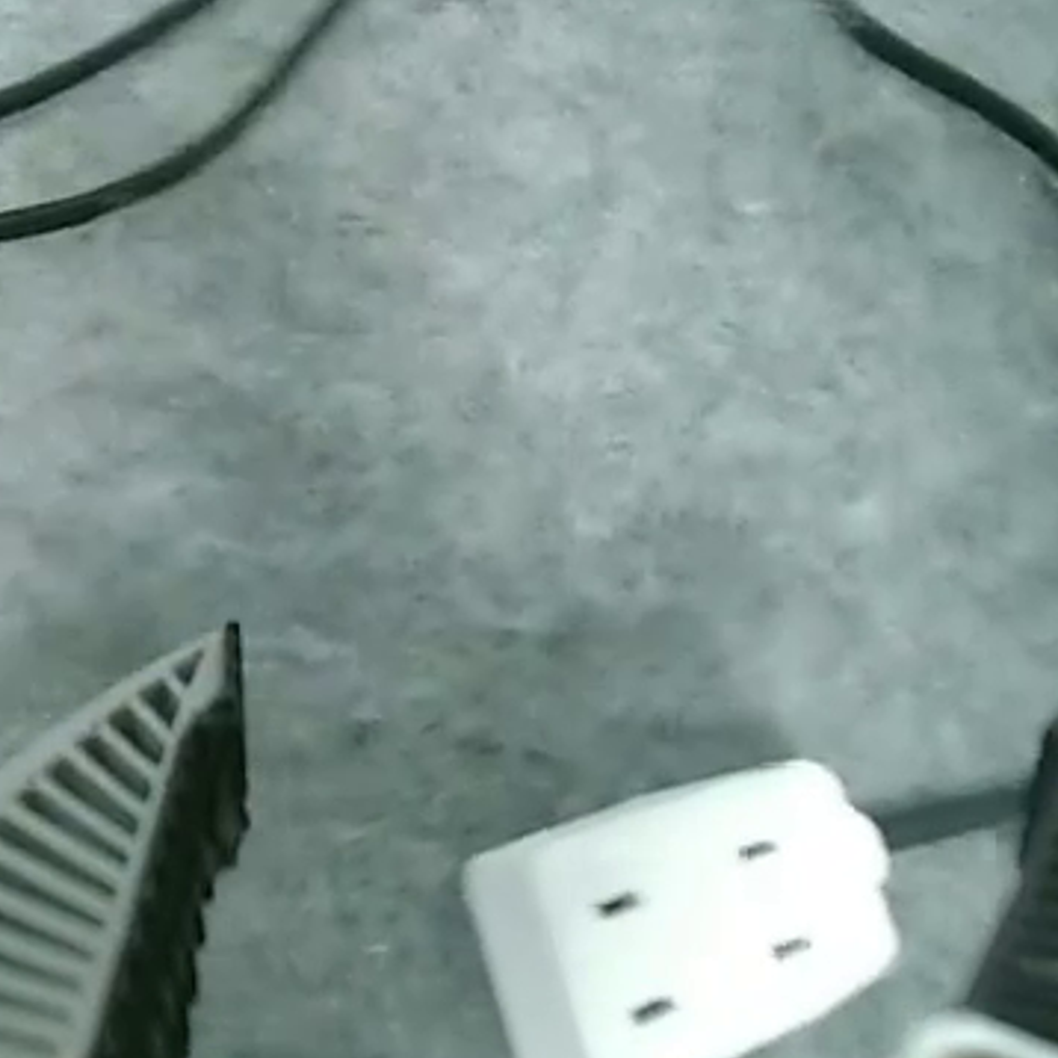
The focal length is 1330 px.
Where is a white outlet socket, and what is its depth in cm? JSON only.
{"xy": [681, 920], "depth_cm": 15.8}
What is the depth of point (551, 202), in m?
0.214
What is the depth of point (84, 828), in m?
0.096
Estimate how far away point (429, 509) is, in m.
0.191
